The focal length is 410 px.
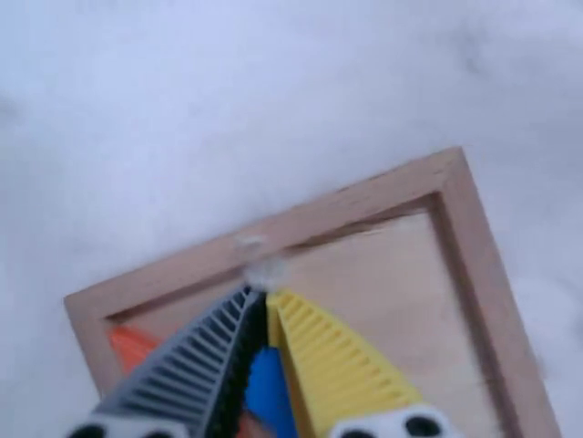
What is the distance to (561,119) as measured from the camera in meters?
0.117

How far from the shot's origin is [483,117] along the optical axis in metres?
0.119

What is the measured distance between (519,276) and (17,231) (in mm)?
157

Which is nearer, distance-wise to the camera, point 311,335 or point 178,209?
point 311,335

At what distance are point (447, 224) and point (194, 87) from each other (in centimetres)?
8.7

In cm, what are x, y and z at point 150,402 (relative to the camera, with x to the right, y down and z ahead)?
(-2.8, 3.6, 8.2)

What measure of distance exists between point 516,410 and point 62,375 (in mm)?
141

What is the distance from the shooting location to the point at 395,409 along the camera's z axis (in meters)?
0.082

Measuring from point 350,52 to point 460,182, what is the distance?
0.164 ft

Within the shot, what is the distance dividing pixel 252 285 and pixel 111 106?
7.1cm

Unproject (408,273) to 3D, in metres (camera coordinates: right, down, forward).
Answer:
(0.035, 0.015, 0.124)

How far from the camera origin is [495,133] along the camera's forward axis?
0.119m

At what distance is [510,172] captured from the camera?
119 millimetres

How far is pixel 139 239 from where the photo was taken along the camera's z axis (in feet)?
0.428

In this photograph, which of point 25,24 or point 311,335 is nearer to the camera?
point 311,335

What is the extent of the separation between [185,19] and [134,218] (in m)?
0.063

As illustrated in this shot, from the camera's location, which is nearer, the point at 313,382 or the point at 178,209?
the point at 313,382

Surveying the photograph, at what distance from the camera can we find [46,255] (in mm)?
133

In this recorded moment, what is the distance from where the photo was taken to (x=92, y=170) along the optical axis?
0.131 meters

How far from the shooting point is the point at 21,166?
5.24 inches

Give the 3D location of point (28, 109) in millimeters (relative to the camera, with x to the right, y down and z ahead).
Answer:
(-84, -36, 132)
